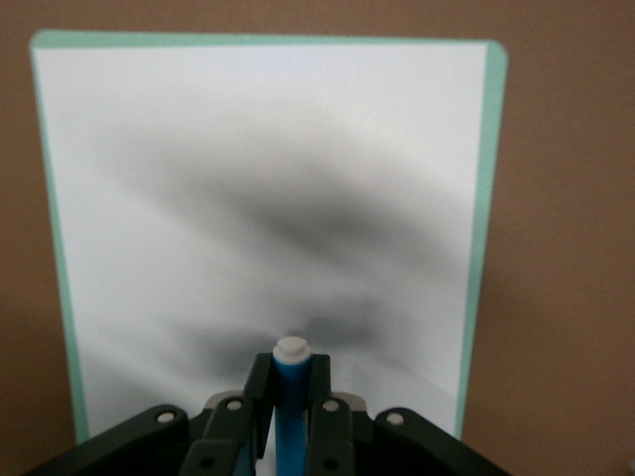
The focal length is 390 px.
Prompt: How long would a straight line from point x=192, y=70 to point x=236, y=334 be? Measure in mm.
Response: About 134 millimetres.

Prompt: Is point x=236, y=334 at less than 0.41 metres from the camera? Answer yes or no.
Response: Yes.

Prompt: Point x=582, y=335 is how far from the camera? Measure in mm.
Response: It's 202 millimetres away.

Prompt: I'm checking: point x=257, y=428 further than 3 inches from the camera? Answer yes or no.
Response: Yes.

